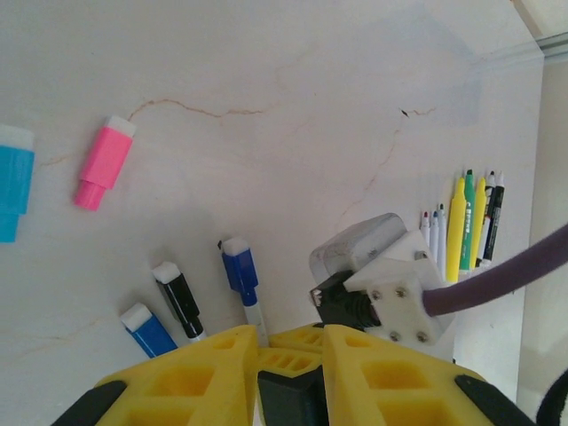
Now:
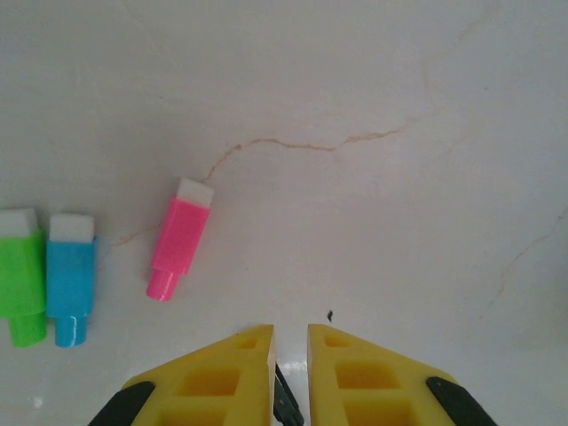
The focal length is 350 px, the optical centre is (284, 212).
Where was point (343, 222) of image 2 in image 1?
[227, 170]
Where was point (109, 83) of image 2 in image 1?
[51, 34]
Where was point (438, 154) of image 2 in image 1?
[289, 132]
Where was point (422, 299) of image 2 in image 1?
[285, 238]
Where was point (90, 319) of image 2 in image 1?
[17, 228]
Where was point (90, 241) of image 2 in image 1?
[31, 150]
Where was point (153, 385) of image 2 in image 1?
on the gripper
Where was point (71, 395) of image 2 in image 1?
out of view
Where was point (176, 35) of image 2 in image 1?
[107, 13]
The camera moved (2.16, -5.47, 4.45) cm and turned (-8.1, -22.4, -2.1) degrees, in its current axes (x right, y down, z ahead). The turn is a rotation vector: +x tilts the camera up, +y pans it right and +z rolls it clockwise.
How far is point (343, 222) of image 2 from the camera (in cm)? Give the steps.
Match in image 1: (227, 170)
Lens distortion: small
With the camera's turn undone = (227, 170) rotated by (8.1, 22.4, 2.1) degrees = (369, 117)
Parallax in y = 117 − 222 = -105 px
Pixels from centre = 117 − 212 = -95 px
Depth = (focal length × move down − pixels from centre × move ahead) ÷ parallax = (350 × (-5.47) − (-95) × 4.45) ÷ (-105) = (-1914.5 − (-422.75)) ÷ (-105) = -1491.75 ÷ (-105) = 14.2 cm
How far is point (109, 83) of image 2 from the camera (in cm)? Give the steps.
Match in image 1: (51, 34)
Lens distortion: small
With the camera's turn undone = (51, 34) rotated by (8.1, 22.4, 2.1) degrees = (211, -4)
Parallax in x = 211 − 109 = 102 px
Pixels from centre = 211 − 284 = -73 px
Depth = (focal length × move right − pixels from centre × move ahead) ÷ parallax = (350 × 2.16 − (-73) × 4.45) ÷ 102 = (756 − (-324.85)) ÷ 102 = 1080.85 ÷ 102 = 10.6 cm
